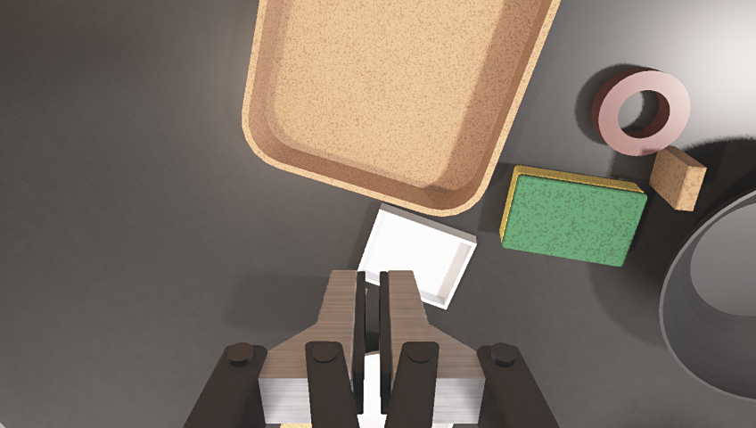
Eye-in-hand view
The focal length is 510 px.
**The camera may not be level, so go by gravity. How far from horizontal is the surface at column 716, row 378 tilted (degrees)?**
around 66 deg

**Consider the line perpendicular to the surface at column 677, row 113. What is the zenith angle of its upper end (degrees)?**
around 0 deg

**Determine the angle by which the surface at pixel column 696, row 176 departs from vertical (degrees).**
around 90 deg

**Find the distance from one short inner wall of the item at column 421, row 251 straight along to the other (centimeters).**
around 7 centimetres

